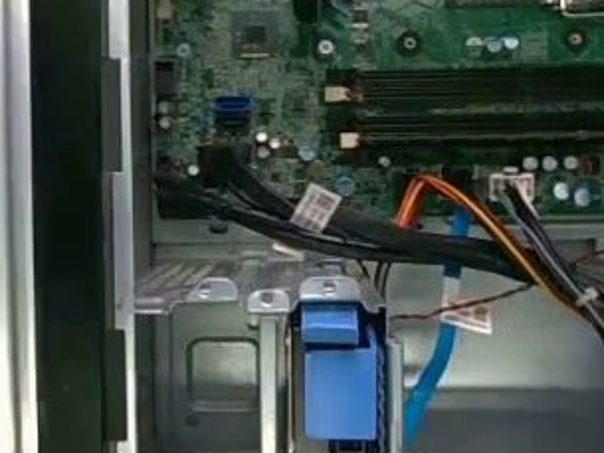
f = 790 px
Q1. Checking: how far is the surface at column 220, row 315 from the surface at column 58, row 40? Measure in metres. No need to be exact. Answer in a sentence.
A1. A string stretched from the surface at column 220, row 315 to the surface at column 58, row 40 would measure 0.20 metres.

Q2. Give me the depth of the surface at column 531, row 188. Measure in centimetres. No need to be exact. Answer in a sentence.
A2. Looking through the camera, the surface at column 531, row 188 is about 35 centimetres away.

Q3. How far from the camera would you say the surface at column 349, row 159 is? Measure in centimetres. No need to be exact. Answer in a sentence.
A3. The estimated depth of the surface at column 349, row 159 from the camera is 37 centimetres.

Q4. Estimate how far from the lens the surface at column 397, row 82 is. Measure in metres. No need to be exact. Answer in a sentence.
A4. The camera is separated from the surface at column 397, row 82 by 0.36 metres.

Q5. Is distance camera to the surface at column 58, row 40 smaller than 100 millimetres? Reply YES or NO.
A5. NO

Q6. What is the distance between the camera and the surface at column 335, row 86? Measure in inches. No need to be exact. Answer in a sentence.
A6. Along the camera's viewing axis, the surface at column 335, row 86 is 14 inches out.

